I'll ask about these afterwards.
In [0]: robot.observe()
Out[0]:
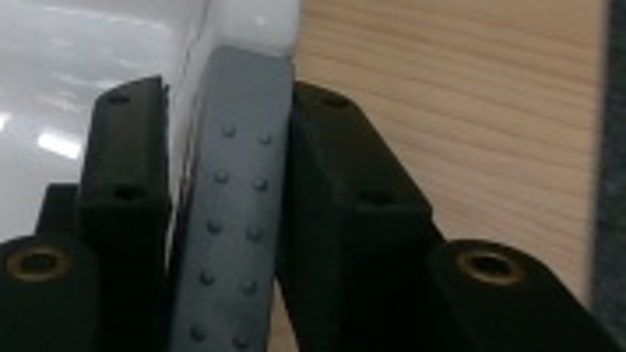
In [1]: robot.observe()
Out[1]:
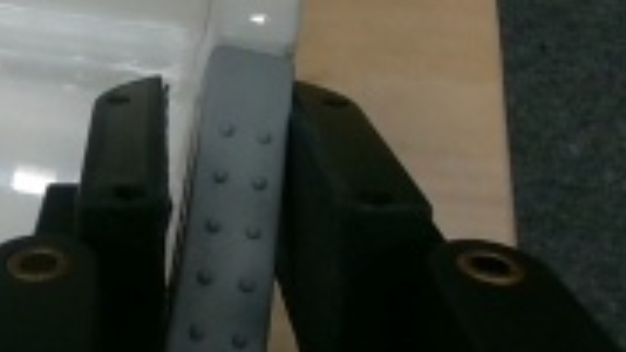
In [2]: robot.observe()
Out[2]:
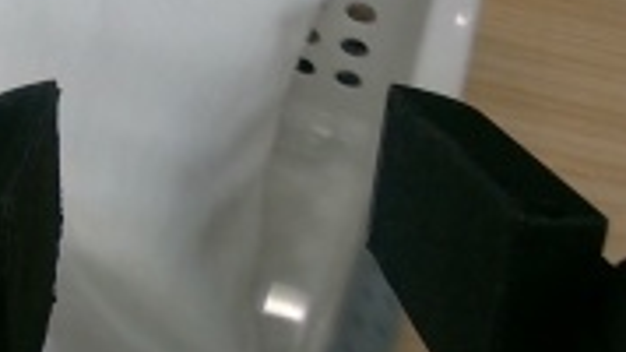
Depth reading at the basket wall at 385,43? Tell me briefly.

Somewhere near 22.5 cm.

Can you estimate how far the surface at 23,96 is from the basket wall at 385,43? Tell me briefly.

Around 14.9 cm.

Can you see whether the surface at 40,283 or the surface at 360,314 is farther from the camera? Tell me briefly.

the surface at 360,314

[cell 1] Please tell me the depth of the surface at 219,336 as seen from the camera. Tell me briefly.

7.9 cm from the camera.

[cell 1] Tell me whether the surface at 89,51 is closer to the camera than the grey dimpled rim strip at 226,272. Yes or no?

no

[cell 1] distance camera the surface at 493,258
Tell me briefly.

Estimated at 7.8 cm.

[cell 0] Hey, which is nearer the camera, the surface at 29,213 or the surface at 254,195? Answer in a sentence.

The surface at 254,195 is in front.

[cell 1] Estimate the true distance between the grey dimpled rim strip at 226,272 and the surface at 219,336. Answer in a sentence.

The distance is about 0.7 cm.

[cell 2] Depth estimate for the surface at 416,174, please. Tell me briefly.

Depth: 9.4 cm.

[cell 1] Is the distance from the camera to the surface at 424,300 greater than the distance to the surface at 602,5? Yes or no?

no

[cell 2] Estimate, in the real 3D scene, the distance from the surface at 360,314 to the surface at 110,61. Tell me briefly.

8.7 cm

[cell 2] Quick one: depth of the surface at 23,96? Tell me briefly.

Around 9.0 cm.

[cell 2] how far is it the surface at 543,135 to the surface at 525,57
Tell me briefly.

3.1 cm or so.

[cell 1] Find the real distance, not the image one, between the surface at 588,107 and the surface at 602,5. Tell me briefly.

approx 15.0 cm

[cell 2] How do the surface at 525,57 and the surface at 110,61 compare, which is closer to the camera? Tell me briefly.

The surface at 110,61, by the look of it.

